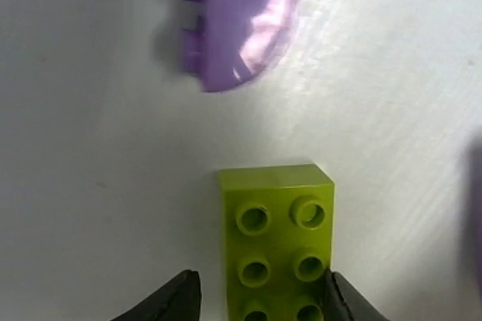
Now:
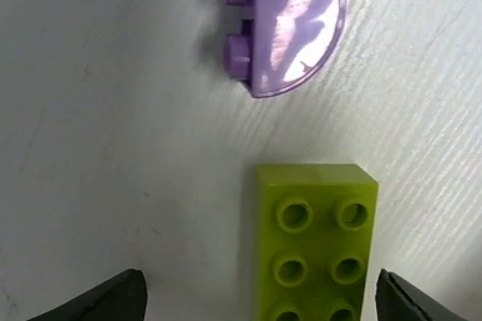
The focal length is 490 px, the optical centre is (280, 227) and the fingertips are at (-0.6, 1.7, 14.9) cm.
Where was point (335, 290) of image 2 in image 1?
[299, 288]
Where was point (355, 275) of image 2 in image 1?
[317, 272]
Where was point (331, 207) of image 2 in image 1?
[290, 208]
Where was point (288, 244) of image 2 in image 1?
[250, 246]
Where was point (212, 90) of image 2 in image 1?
[169, 85]
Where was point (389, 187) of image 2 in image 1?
[345, 187]
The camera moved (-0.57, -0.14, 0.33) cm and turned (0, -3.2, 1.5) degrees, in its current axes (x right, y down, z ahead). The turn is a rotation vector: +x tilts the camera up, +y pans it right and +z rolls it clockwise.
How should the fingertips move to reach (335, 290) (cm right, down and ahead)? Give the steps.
Match in image 1: (299, 288)
Lens distortion: small
Without the rotation = (299, 288) rotated by (0, 3.2, -1.5) degrees = (328, 287)
Shift in x = 328 - 335 = -7 px, too small to triangulate
Estimated depth ≈ 14.0 cm
Right of the camera = (x - centre x) * depth / focal length = (335 - 280) * 14.0 / 490 = 1.6 cm
Down from the camera = (y - centre y) * depth / focal length = (290 - 227) * 14.0 / 490 = 1.8 cm
Offset = (right, down, depth) - fingertips = (1.6, 1.8, 14.0) - (-0.6, 1.7, 14.9) = (2.2, 0.1, -0.9) cm
Between the fingers? maybe
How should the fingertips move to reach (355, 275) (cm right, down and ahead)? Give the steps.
Match in image 1: (317, 272)
Lens distortion: small
Without the rotation = (317, 272) rotated by (0, 3.2, -1.5) degrees = (346, 271)
Shift in x = 346 - 355 = -9 px, too small to triangulate
Estimated depth ≈ 13.7 cm
Right of the camera = (x - centre x) * depth / focal length = (355 - 280) * 13.7 / 490 = 2.1 cm
Down from the camera = (y - centre y) * depth / focal length = (275 - 227) * 13.7 / 490 = 1.3 cm
Offset = (right, down, depth) - fingertips = (2.1, 1.3, 13.7) - (-0.6, 1.7, 14.9) = (2.7, -0.4, -1.2) cm
Between the fingers? maybe
